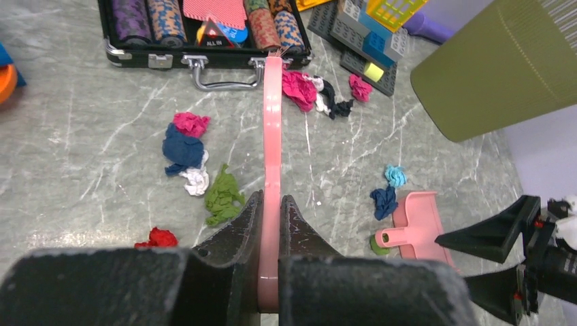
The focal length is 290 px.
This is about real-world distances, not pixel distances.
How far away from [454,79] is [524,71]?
0.110m

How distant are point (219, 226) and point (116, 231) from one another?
0.113 m

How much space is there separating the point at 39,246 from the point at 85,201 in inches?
2.21

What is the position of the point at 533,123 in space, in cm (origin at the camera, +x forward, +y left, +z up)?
(72.8, -61.6, 10.4)

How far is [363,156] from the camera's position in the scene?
1.676ft

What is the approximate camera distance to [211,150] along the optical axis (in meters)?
0.395

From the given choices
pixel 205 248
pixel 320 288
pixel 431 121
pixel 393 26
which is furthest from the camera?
pixel 431 121

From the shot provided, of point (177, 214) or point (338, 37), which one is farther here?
point (338, 37)

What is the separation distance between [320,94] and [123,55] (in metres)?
0.297

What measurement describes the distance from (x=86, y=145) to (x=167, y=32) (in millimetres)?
170

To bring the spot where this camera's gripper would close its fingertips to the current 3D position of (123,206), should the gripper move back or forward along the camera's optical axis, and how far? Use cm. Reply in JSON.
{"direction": "forward", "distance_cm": 17.9}

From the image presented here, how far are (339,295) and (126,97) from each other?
1.340 feet

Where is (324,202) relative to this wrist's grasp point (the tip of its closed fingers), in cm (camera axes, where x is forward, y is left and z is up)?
(29.8, -6.3, -3.9)

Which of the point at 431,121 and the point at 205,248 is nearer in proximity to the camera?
the point at 205,248

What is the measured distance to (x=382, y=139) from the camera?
1.794 ft

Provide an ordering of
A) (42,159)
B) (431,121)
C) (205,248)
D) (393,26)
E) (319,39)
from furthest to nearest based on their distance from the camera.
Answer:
(431,121)
(319,39)
(393,26)
(42,159)
(205,248)

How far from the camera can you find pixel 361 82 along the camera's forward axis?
53.8 centimetres

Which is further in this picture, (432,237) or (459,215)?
(459,215)

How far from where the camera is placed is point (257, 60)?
431 mm

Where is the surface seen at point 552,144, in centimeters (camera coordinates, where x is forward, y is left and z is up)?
(69.1, -63.1, 4.9)

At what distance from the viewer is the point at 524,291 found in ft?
1.059

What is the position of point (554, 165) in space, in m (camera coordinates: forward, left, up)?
(0.685, -0.630, -0.001)

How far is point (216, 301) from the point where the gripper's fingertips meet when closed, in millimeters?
103

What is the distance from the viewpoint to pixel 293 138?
18.05 inches

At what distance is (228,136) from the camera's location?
412mm

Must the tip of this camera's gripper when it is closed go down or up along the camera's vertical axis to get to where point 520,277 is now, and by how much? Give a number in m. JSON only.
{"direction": "down", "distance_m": 0.107}

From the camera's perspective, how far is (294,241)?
0.282 ft
